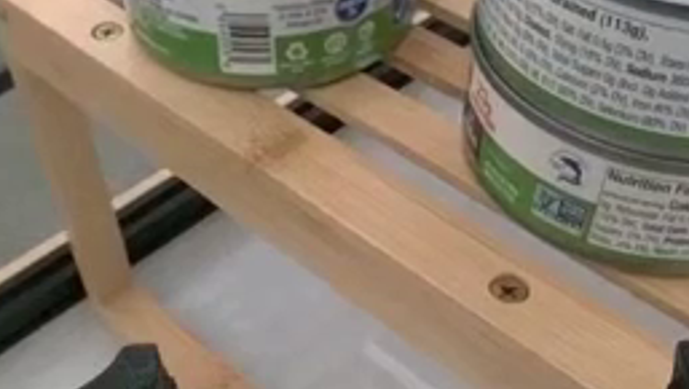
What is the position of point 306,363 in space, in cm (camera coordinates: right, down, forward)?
(-1.7, 7.4, 37.5)

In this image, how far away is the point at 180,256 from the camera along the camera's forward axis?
0.42 metres

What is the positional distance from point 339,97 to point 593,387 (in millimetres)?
101

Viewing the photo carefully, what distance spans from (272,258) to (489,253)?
23.7 cm

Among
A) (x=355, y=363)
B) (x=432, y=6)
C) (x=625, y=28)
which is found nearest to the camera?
(x=625, y=28)

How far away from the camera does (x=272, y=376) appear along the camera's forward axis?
370mm

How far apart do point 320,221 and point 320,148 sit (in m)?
0.02

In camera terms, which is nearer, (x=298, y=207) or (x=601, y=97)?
(x=601, y=97)

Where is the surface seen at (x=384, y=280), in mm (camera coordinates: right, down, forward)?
(9, 20, 197)

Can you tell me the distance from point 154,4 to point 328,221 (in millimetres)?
73

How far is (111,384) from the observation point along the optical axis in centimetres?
9.2

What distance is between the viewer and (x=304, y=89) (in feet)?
0.75

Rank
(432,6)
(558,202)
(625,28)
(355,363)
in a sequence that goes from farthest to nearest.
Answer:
(355,363)
(432,6)
(558,202)
(625,28)

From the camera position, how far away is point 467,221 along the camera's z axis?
196mm

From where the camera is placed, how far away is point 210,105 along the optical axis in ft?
0.74

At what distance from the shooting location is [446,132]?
218 millimetres

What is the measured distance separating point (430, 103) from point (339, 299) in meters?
0.18

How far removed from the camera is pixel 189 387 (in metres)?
0.35

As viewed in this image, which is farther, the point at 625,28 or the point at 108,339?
the point at 108,339

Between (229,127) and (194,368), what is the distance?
6.71 inches

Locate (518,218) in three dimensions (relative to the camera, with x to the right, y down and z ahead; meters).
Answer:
(0.038, 0.006, 0.191)

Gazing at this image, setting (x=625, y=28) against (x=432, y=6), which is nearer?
(x=625, y=28)

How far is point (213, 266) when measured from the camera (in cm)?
41.5
